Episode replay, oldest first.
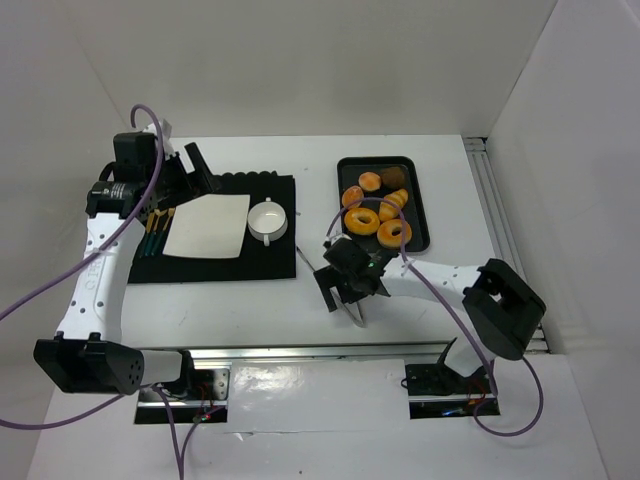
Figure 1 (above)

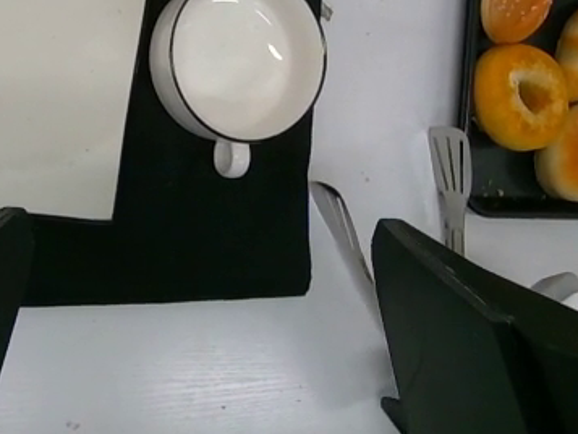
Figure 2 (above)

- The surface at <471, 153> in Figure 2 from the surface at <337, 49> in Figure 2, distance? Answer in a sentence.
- The surface at <471, 153> in Figure 2 and the surface at <337, 49> in Figure 2 sit about 0.16 m from each other.
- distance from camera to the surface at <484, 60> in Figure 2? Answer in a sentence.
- The estimated depth of the surface at <484, 60> in Figure 2 from the camera is 0.51 m.
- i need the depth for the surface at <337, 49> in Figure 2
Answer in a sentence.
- Looking through the camera, the surface at <337, 49> in Figure 2 is about 0.47 m away.
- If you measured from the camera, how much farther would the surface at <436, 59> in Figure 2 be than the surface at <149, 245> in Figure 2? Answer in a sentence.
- Behind the surface at <149, 245> in Figure 2, at a greater camera distance, sits the surface at <436, 59> in Figure 2, by 0.11 m.
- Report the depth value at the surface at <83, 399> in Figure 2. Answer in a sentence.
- The distance from the camera to the surface at <83, 399> in Figure 2 is 0.42 m.
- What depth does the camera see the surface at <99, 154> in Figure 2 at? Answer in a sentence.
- The photo places the surface at <99, 154> in Figure 2 at a depth of 0.38 m.
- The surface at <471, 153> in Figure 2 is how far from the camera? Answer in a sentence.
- The surface at <471, 153> in Figure 2 has a depth from the camera of 0.55 m.
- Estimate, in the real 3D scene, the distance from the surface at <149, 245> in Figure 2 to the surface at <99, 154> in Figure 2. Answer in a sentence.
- In the real scene, the surface at <149, 245> in Figure 2 and the surface at <99, 154> in Figure 2 are separated by 0.07 m, point to point.
